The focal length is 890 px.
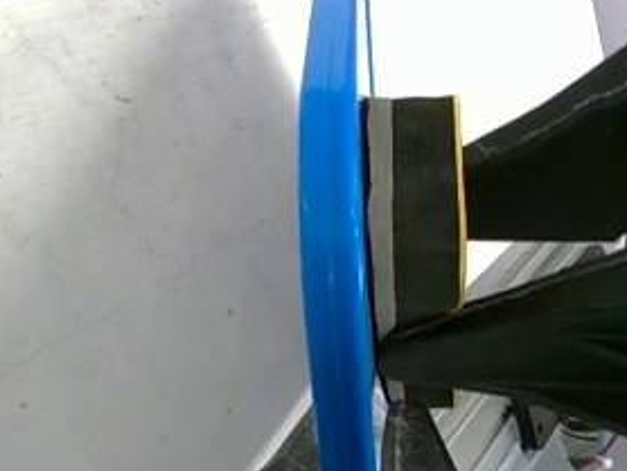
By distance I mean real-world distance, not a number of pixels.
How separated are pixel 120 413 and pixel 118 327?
1.11 inches

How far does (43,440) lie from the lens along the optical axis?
0.270m

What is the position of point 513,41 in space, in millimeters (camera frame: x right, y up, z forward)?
(135, 130, 597)

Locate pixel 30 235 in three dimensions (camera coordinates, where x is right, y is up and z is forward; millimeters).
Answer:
(-84, -1, 277)

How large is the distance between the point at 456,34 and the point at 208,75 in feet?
0.738

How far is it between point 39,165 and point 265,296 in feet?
0.360

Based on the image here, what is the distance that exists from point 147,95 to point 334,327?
0.255 metres

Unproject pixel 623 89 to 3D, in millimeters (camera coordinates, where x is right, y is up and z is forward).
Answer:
(59, 28, 165)

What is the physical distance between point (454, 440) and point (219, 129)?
0.735 feet

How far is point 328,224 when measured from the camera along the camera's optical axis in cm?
8.3

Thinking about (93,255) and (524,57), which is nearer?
(93,255)

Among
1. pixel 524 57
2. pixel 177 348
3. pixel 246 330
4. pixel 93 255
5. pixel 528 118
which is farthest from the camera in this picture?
pixel 524 57

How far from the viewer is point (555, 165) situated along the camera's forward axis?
181mm

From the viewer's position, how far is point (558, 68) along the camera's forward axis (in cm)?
66.3

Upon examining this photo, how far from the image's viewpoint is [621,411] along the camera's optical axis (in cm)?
17.4

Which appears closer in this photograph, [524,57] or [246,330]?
[246,330]

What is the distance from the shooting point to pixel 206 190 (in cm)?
34.1

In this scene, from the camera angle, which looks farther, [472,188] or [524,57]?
[524,57]

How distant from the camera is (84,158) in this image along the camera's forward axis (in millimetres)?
297

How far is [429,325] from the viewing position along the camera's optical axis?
6.49 inches

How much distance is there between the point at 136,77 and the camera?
1.053ft

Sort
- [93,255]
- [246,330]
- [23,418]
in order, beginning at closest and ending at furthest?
[23,418] → [93,255] → [246,330]

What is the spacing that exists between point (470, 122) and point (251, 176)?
0.690 ft
